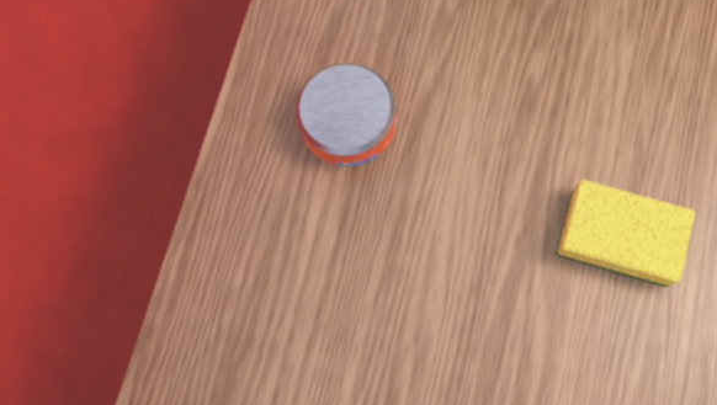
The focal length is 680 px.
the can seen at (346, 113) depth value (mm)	575
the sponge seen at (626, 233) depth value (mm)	532
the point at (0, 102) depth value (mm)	671
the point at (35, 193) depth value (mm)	754
